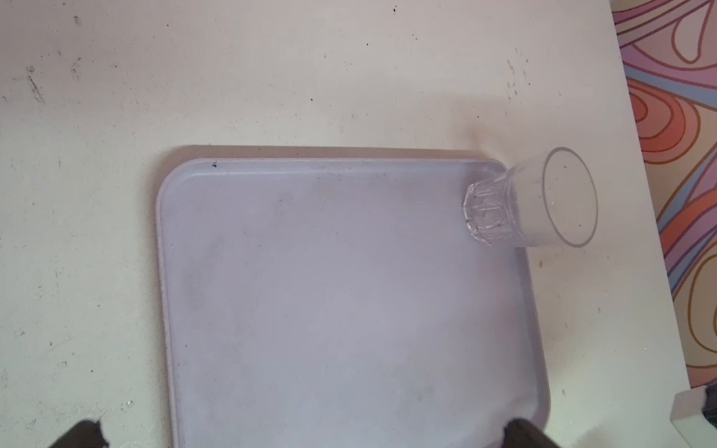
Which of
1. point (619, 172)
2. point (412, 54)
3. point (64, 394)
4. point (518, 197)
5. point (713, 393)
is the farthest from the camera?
point (619, 172)

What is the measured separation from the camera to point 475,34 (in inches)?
19.58

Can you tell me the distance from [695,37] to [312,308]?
0.743 m

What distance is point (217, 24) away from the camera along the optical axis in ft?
0.987

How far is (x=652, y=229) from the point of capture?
70.6 centimetres

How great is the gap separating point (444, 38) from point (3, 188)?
42.3cm

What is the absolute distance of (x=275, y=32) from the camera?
33.2cm

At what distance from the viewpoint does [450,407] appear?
0.397 m

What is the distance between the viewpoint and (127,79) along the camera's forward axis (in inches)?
10.09

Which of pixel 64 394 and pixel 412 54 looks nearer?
pixel 64 394

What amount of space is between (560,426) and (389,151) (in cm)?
34.8

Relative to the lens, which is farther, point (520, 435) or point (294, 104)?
point (294, 104)

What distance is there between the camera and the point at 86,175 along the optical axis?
0.235 metres

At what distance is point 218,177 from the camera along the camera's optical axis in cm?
28.5

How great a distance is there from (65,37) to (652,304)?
778mm

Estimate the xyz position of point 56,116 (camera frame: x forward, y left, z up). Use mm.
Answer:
(228, 186, 62)

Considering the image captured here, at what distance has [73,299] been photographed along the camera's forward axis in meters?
0.224

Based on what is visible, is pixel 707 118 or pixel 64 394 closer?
pixel 64 394

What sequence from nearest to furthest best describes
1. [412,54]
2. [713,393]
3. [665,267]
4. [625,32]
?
[713,393]
[412,54]
[665,267]
[625,32]

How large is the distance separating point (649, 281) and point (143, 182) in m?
0.708

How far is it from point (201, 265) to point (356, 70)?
22.0cm

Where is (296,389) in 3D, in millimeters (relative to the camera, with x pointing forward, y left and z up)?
(305, 48, -115)

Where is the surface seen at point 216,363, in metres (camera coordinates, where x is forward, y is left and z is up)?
(0.271, 0.098, -0.088)
